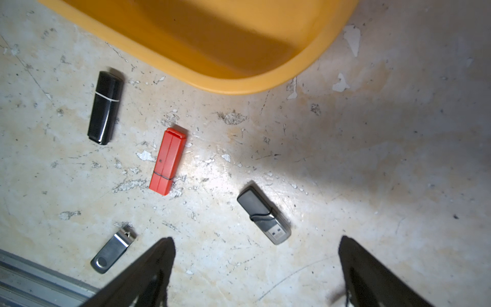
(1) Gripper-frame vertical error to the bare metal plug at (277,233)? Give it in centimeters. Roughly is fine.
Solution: down by 4
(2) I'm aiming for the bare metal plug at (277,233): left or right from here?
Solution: right
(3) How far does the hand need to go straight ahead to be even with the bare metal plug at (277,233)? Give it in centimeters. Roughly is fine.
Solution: 4
